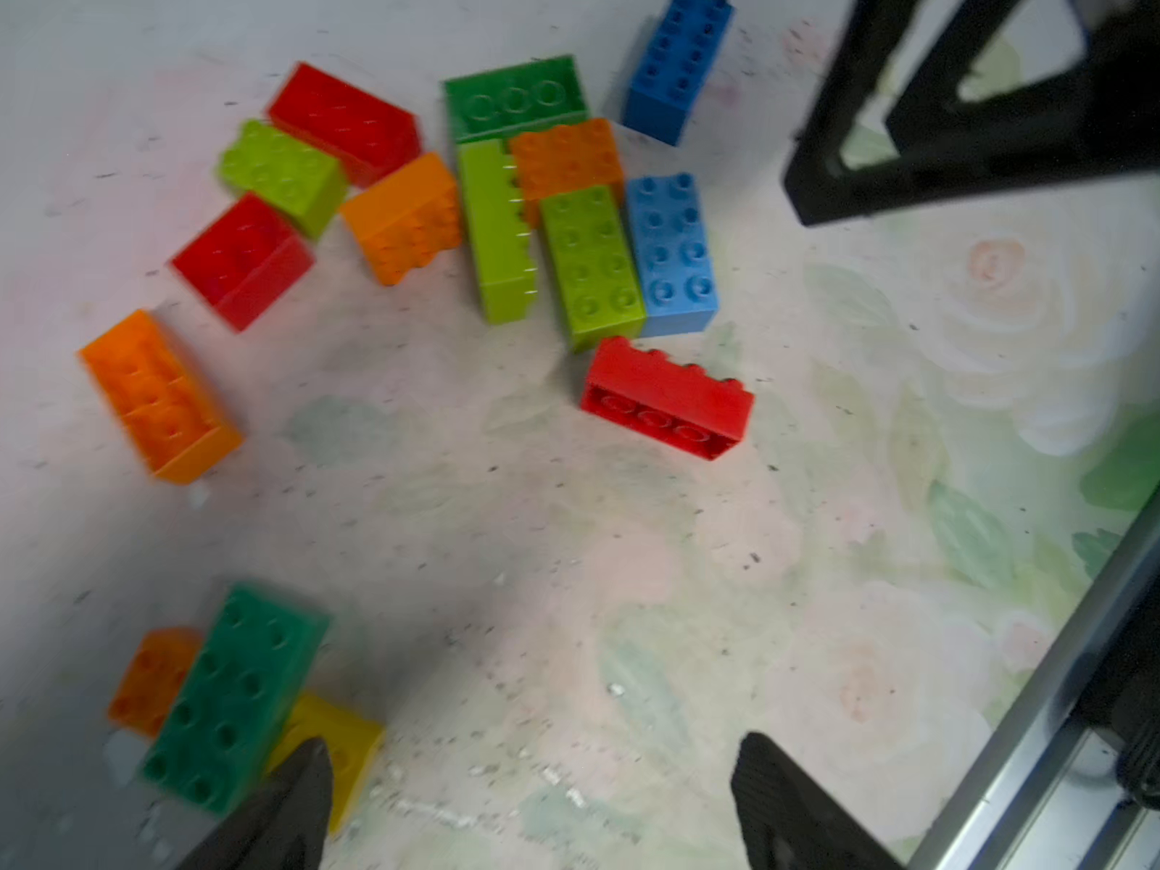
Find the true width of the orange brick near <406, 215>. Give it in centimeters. My estimate is 5 centimetres.
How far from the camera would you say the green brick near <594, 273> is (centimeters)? Somewhere near 21 centimetres.
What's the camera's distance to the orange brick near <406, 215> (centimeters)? I'd estimate 20 centimetres.
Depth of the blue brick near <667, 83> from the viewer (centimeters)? 23 centimetres or so.
